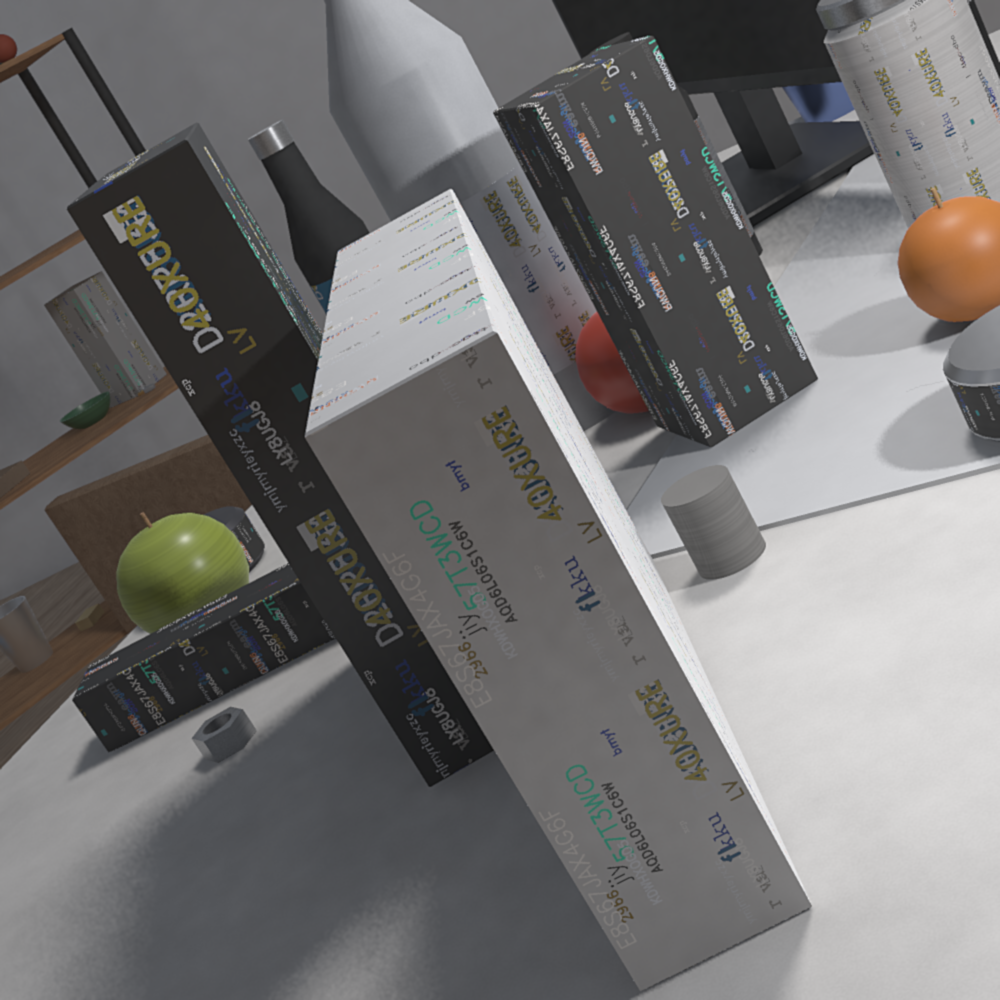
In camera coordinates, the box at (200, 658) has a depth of 33.8 in.
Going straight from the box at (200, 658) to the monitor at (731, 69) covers 24.6 in.
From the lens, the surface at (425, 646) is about 24.8 in away.
